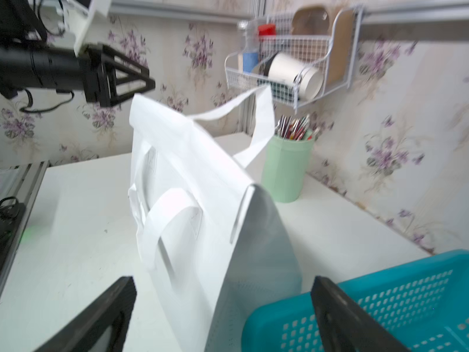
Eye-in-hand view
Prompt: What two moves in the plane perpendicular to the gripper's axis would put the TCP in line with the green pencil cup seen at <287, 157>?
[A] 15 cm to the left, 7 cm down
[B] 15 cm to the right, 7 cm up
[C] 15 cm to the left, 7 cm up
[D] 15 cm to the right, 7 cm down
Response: [D] 15 cm to the right, 7 cm down

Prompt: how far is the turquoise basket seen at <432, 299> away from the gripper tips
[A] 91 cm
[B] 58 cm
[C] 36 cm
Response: [C] 36 cm

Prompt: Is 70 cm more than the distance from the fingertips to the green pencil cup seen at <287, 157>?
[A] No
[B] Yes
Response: [B] Yes

